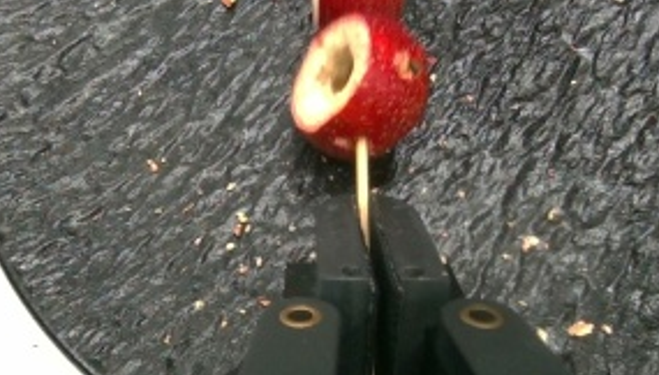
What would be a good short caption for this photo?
Gripper holding a skewered red fruit
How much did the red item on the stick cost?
Can't tell from the photo
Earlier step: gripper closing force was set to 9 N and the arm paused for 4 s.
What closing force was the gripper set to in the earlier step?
The gripper's closing force was set to 9 N.
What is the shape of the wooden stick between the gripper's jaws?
Thin and straight
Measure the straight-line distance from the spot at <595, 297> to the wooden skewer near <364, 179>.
They're about 5.8 centimeters apart.
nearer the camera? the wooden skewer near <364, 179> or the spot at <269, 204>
Pretty sure it's the wooden skewer near <364, 179>.
